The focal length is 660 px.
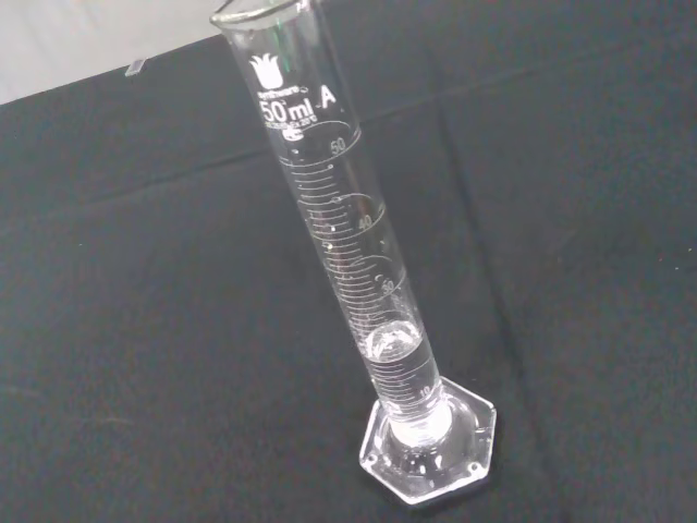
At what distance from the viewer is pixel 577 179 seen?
0.402m

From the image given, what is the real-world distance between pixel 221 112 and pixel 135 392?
34.2 cm

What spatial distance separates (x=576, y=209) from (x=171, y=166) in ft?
1.157

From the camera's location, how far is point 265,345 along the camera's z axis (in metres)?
0.372

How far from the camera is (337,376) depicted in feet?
1.110

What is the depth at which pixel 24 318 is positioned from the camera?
1.527 ft

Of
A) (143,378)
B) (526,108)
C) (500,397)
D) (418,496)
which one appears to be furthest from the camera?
(526,108)

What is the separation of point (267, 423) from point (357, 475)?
0.060 meters

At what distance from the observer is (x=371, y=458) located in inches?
11.46

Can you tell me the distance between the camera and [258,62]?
0.174m

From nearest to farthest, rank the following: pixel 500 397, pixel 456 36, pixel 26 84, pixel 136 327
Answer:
pixel 500 397 < pixel 136 327 < pixel 456 36 < pixel 26 84

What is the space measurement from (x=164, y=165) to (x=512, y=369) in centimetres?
39.1

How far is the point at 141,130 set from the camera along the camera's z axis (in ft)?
2.181

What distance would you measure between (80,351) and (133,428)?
0.296 feet

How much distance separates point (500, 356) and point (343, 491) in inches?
3.81

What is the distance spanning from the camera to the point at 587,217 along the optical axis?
37.5 centimetres

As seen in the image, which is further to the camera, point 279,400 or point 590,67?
point 590,67

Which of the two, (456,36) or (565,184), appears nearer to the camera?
(565,184)

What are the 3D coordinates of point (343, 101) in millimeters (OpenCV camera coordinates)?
(-2, -45, 187)

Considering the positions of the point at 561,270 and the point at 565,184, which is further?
the point at 565,184

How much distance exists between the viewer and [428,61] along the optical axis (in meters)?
0.590

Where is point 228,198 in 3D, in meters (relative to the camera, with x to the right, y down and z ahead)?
(-0.094, -0.049, 0.510)

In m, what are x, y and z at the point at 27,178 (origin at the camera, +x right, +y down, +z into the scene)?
(-0.315, -0.082, 0.655)
